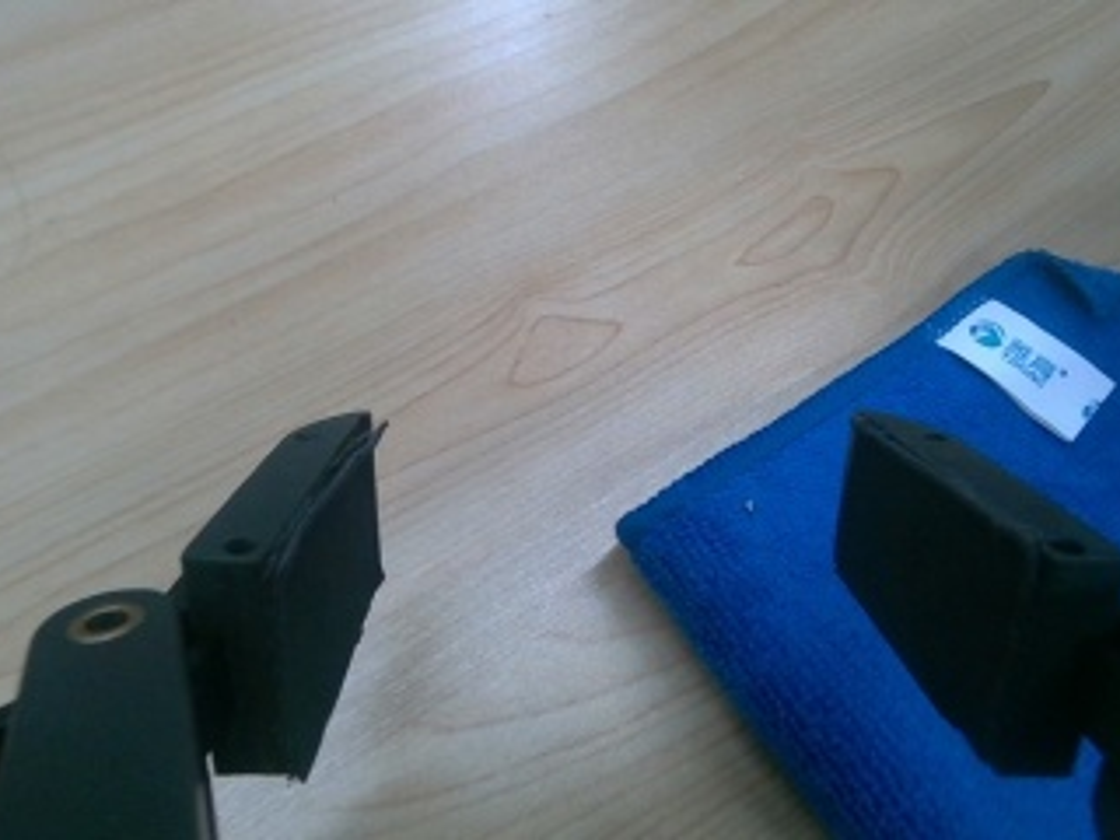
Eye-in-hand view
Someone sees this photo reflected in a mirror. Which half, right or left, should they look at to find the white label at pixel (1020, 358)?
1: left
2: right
1
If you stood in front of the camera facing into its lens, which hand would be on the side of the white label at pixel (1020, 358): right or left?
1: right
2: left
2
